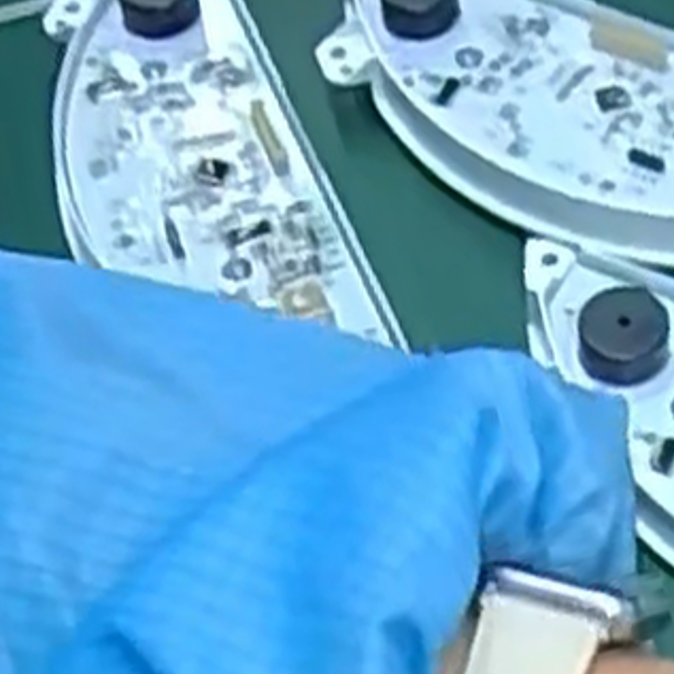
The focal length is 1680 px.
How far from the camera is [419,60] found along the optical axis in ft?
1.489

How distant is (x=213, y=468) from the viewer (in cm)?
32.2

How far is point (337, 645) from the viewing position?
0.283 metres

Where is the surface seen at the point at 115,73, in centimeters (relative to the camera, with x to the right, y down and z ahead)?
(-5.9, -7.1, 46.5)

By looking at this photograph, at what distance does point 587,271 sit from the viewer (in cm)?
41.3

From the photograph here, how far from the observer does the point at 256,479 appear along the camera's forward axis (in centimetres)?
31.6

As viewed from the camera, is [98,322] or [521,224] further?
[521,224]

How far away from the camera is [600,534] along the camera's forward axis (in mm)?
353

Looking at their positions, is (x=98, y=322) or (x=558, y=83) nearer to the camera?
(x=98, y=322)

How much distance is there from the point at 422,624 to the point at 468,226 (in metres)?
0.180

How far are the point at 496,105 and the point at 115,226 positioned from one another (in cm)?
10.4

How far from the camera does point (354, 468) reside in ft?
1.015

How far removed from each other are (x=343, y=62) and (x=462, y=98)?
3.5 centimetres

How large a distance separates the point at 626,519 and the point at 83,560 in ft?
0.374

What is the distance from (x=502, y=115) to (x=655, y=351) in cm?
8.8

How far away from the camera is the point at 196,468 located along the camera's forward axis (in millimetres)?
326

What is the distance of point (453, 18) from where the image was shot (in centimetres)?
45.7

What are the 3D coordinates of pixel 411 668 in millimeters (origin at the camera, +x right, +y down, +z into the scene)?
(13, 57, 286)

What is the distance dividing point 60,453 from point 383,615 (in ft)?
0.291

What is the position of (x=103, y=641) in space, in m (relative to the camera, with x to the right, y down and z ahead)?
(-0.041, 0.054, 0.302)
